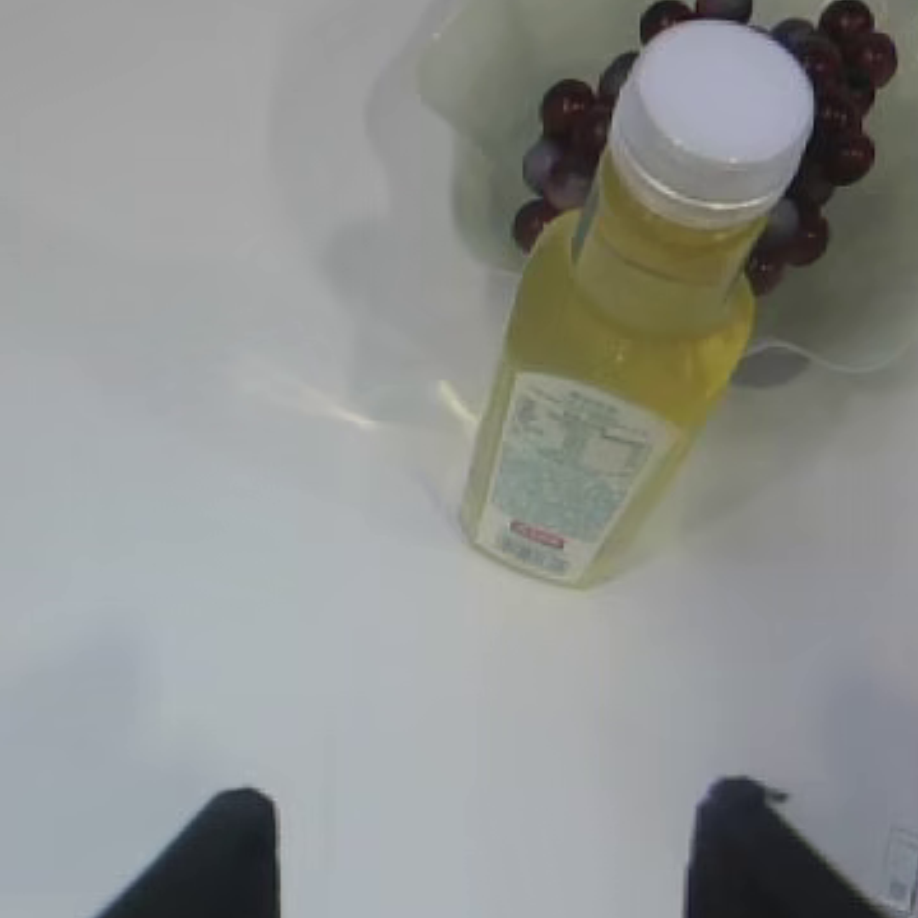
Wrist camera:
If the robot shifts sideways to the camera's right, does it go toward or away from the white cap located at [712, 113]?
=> Toward.
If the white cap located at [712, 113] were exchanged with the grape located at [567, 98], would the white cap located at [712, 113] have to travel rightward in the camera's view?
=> No.
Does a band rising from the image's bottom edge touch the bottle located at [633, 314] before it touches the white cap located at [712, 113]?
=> Yes.
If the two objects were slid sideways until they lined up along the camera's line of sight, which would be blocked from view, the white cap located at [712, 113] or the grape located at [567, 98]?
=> The grape.
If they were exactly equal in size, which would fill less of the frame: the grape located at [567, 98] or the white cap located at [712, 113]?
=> The grape.
